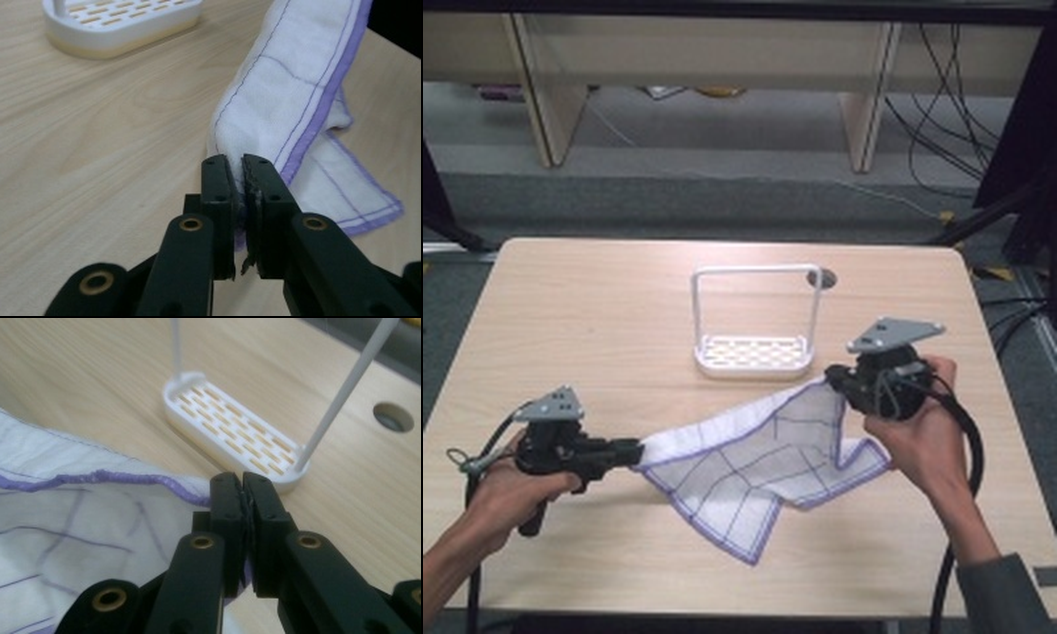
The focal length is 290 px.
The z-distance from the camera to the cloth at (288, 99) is 133 millimeters.
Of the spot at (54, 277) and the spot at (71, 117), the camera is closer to the spot at (54, 277).
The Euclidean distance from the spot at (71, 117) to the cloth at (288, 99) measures 140 millimeters.
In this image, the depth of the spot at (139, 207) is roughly 164 millimeters.
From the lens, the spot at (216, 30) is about 320 millimeters away.
